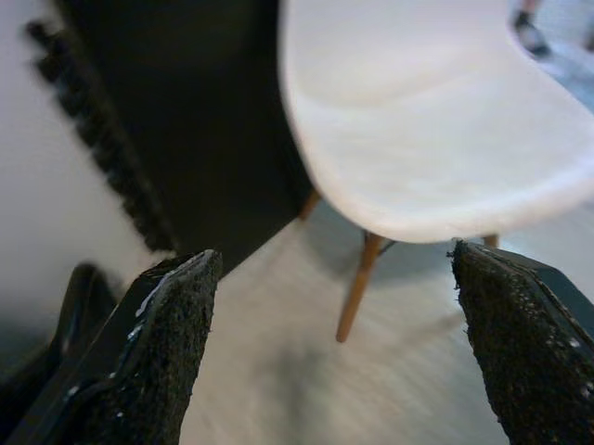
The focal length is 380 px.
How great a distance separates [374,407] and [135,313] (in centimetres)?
79.2

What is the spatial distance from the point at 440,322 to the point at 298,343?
12.46 inches

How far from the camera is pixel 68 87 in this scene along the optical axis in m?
0.522

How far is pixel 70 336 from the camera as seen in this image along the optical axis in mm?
575

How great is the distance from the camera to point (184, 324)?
0.081 meters

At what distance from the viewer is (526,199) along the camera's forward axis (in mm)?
478

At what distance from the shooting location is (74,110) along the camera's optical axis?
0.547 metres

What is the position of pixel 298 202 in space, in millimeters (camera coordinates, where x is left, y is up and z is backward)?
(4, 49, -957)

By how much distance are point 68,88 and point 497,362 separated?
613mm

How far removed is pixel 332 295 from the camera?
0.875m

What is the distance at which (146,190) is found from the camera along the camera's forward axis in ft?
2.128

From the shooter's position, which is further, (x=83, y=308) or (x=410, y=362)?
(x=410, y=362)

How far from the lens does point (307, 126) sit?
1.862 feet

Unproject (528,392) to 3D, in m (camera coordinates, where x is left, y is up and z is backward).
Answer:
(-0.042, -0.032, -0.070)

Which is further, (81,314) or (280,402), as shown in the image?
(280,402)

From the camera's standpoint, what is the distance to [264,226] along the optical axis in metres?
0.911

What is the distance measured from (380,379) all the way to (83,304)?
1.901ft

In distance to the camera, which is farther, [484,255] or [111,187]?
[111,187]

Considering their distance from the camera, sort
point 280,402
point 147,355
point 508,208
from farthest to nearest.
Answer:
point 280,402 > point 508,208 > point 147,355

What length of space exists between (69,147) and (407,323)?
0.732 m

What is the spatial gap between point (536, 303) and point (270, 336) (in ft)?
2.618

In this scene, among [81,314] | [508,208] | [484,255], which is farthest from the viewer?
[81,314]

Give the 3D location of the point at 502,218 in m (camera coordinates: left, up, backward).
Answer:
(-0.253, 0.005, -0.470)
